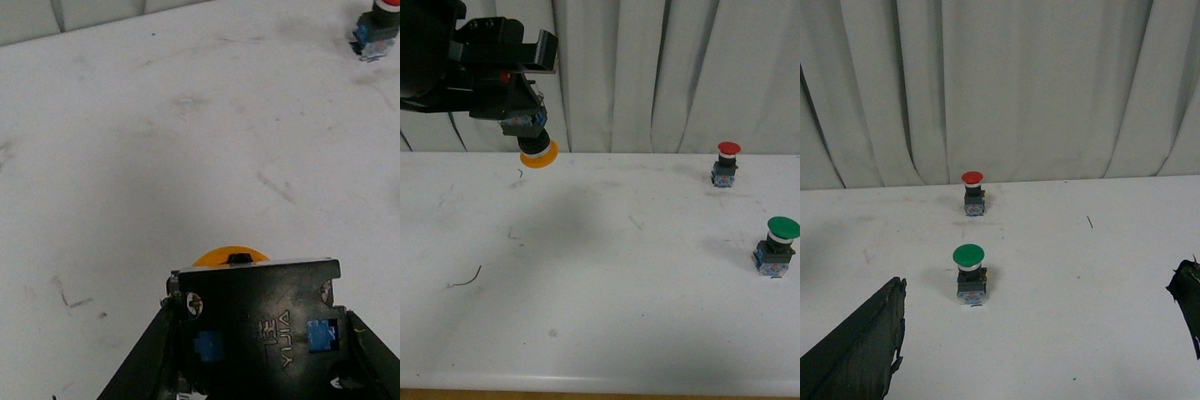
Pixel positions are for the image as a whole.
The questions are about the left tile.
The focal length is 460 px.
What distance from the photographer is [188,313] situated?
0.087 m

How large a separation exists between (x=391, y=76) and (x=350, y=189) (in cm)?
14.5

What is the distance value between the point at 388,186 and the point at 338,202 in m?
0.050

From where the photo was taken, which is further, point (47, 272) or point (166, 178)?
point (166, 178)

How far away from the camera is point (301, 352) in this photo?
0.086 meters

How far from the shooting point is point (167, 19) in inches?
18.86

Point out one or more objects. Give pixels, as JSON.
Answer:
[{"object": "yellow cap", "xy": [215, 256]}]

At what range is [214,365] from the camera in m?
0.085

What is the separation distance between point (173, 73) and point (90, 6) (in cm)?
10.1

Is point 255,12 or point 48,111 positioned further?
point 255,12

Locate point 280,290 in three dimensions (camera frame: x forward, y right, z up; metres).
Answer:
(0.088, 0.016, -0.018)

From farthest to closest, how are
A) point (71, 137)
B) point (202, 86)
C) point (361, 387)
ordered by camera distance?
point (202, 86)
point (71, 137)
point (361, 387)

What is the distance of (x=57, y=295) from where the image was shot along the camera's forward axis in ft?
1.118

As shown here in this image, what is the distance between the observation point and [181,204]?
1.251 feet

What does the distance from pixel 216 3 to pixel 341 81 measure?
16.0cm

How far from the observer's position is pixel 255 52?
463 millimetres

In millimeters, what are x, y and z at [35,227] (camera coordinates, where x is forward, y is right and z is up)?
(366, -131, -22)

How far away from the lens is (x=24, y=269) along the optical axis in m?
0.349
